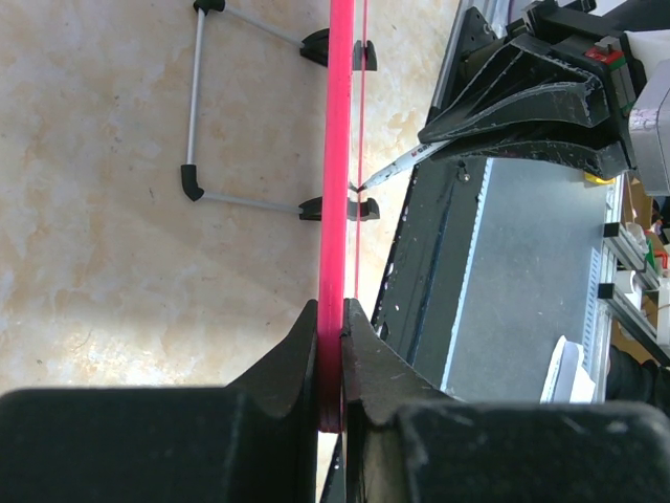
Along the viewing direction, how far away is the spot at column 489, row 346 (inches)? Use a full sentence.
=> The distance between the lens and the spot at column 489, row 346 is 22.1 in.
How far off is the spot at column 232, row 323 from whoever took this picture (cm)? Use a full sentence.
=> In camera coordinates, the spot at column 232, row 323 has a depth of 33.8 cm.
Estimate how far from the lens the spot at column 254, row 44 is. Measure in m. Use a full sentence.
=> The camera is separated from the spot at column 254, row 44 by 0.370 m.
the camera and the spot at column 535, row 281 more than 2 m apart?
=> Nope
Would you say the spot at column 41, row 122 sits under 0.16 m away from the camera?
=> Nope
